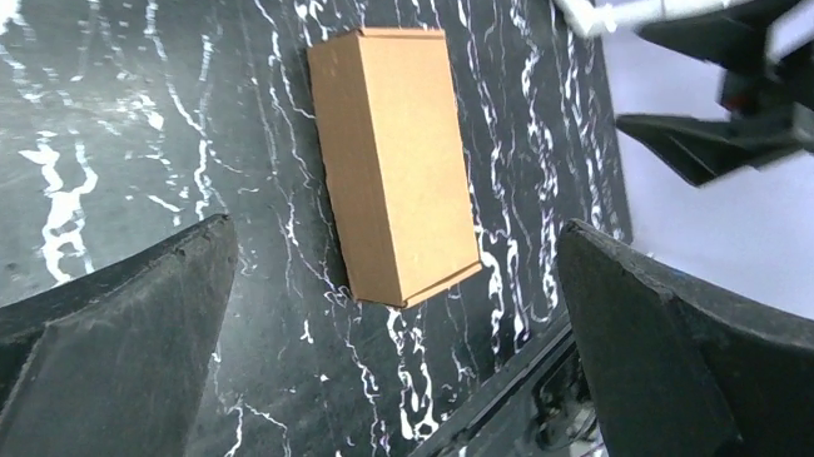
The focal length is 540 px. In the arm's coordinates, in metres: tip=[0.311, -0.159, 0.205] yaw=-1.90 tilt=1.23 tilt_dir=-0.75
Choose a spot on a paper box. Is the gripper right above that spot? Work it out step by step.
Paper box: at (390, 163)
Where the gripper would land: (119, 236)
Offset right in the picture ≈ 0.143 m
Offset up in the picture ≈ 0.049 m
Picture right, in the arm's axes = (cos(yaw), sin(yaw)) = (cos(-1.90), sin(-1.90)) = (-0.323, -0.946)
Picture up, in the arm's axes = (-sin(yaw), cos(yaw)) = (0.946, -0.323)
Move = offset right * picture right + offset up * picture up = 0.143 * (-0.323, -0.946) + 0.049 * (0.946, -0.323) = (0.000, -0.151) m
New position = tip + move = (0.311, -0.159) + (0.000, -0.151) = (0.311, -0.310) m
Distance to move = sqrt(0.000^2 + (-0.151)^2) = 0.151 m
Lined up (within 0.02 m)? 0.151 >= 0.02, so no
